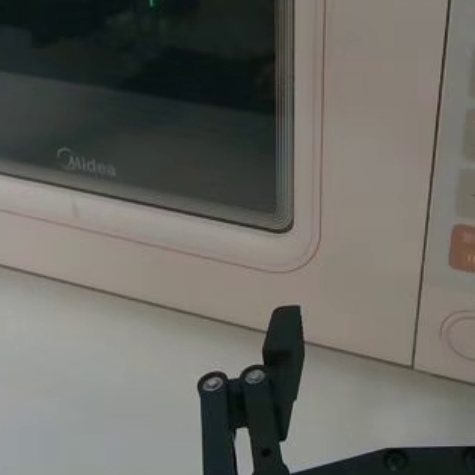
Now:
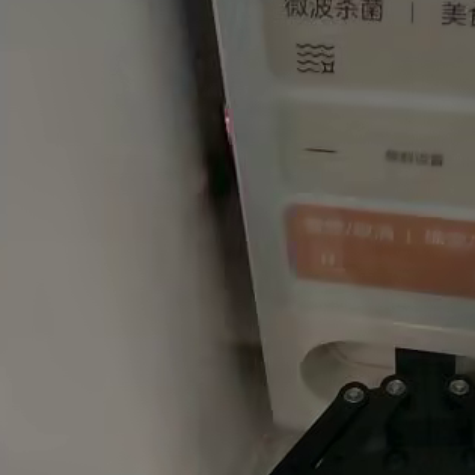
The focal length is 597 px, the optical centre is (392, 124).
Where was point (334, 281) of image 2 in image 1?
[472, 271]
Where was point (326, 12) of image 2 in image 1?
out of view
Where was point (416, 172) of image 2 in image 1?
out of view
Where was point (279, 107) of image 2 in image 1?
[463, 171]
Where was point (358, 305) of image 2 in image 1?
out of view
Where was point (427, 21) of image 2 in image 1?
out of view
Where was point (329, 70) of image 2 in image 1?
out of view
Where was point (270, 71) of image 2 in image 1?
[462, 153]
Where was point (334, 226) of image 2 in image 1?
out of view
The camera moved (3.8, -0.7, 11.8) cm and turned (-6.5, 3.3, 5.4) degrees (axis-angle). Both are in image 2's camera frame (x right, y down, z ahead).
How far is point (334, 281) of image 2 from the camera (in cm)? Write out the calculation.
Same point in image 1: (472, 271)
Lens distortion: small
Corrected for the turn = (472, 271) rotated by (6.5, -3.3, -5.4) degrees = (446, 194)
Shift in x = 446 - 334 = 112 px
Pixels from centre = 446 - 392 = 54 px
Depth = (focal length × move right - pixels from centre × move ahead) / shift = (597 × 3.8 - 54 × 11.8) / 112 = (2268.6 - 637.2) / 112 = 1631.4 / 112 = 14.6 cm
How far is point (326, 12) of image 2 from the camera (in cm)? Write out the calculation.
Same point in image 1: out of view, so can't triangulate
Depth by eye ≈ 11.1 cm
